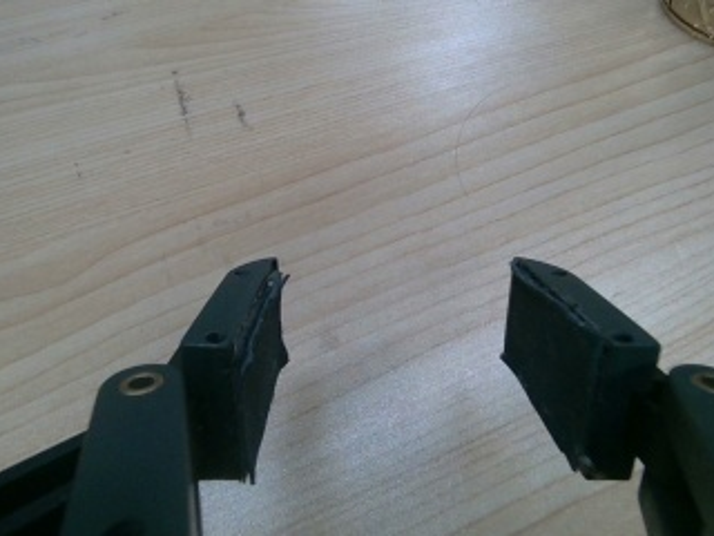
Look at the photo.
<question>Along the viewing direction, how far away is the spot at x=143, y=260 in cm? Digits only.</question>
<answer>15.4</answer>
<question>How much extra depth does the spot at x=619, y=197 have over the spot at x=688, y=376 in cm? Digits only.</question>
<answer>9.6</answer>
<question>Looking at this photo, is the spot at x=474, y=222 farther from the camera than the spot at x=300, y=427? (Y/N)</question>
<answer>Y</answer>
